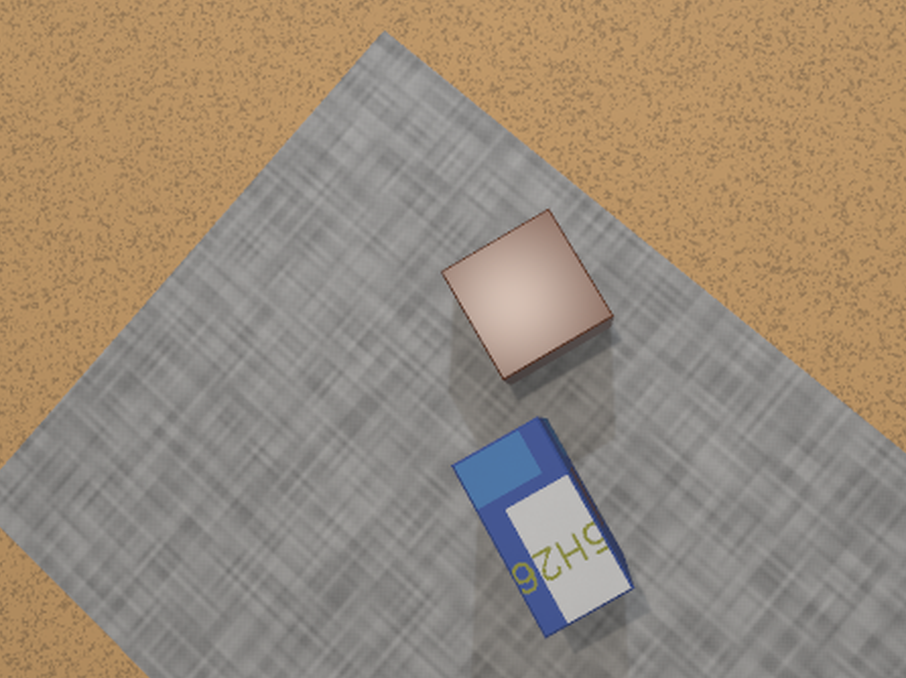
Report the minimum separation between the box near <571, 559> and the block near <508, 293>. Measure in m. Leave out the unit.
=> 0.018
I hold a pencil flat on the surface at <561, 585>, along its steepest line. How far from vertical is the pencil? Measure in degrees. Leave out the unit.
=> 90
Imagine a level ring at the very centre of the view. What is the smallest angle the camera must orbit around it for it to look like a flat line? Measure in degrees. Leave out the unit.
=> 82
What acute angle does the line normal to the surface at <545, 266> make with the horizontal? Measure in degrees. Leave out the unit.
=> 90
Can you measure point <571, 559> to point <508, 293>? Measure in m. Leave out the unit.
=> 0.103
